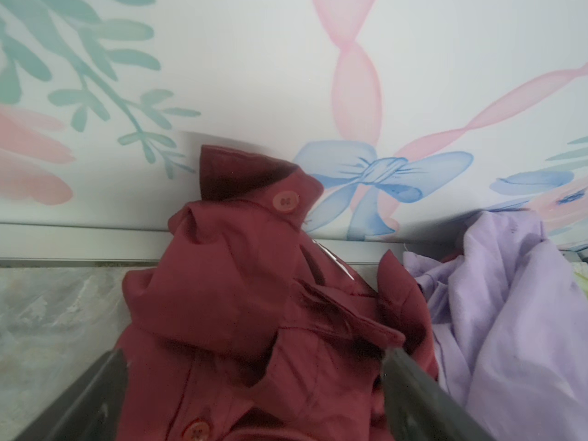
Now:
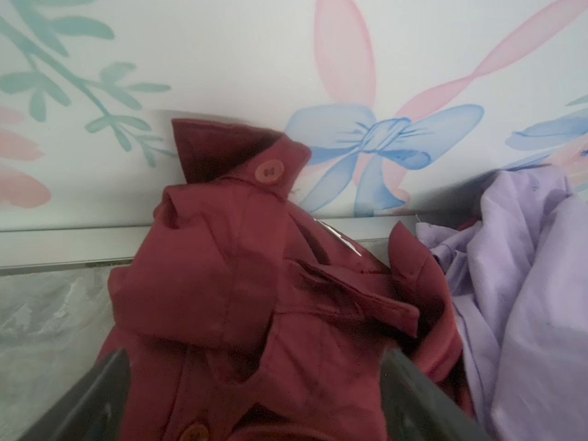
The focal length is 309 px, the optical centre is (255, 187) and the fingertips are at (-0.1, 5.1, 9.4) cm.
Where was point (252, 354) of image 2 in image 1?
[257, 362]
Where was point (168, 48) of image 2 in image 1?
[205, 81]
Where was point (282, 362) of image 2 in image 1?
[284, 371]
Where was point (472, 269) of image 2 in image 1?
[452, 300]
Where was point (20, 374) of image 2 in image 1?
[33, 362]
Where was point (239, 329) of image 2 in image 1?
[246, 339]
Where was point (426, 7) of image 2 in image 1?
[430, 68]
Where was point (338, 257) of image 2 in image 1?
[333, 278]
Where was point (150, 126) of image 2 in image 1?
[175, 144]
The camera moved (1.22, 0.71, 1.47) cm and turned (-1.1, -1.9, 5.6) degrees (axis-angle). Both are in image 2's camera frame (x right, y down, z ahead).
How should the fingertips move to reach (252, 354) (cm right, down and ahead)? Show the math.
Match in image 1: (257, 362)
Lens distortion: small
With the camera's turn undone = (257, 362) rotated by (1.1, 1.9, -5.6) degrees = (284, 353)
Parallax in x = 284 - 252 = 32 px
Pixels from centre = 284 - 255 = 29 px
Depth = (focal length * move right - pixels from centre * move ahead) / parallax = (309 * 1.22 - 29 * 1.47) / 32 = (376.98 - 42.63) / 32 = 334.35 / 32 = 10.4 cm
Right of the camera: about -0.1 cm
Down from the camera: about 5.2 cm
Offset = (right, down, depth) - fingertips = (-0.1, 5.2, 10.4) - (-0.1, 5.1, 9.4) = (0.0, 0.1, 1.0) cm
Between the fingers? maybe
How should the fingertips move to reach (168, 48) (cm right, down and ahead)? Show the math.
Match in image 1: (205, 81)
Lens distortion: small
With the camera's turn undone = (205, 81) rotated by (1.1, 1.9, -5.6) degrees = (205, 80)
Parallax in x = 205 - 168 = 37 px
Pixels from centre = 205 - 255 = -50 px
Depth = (focal length * move right - pixels from centre * move ahead) / parallax = (309 * 1.22 - (-50) * 1.47) / 37 = (376.98 - (-73.5)) / 37 = 450.48 / 37 = 12.2 cm
Right of the camera: about -3.4 cm
Down from the camera: about -5.2 cm
Offset = (right, down, depth) - fingertips = (-3.4, -5.2, 12.2) - (-0.1, 5.1, 9.4) = (-3.3, -10.3, 2.8) cm
Between the fingers? no
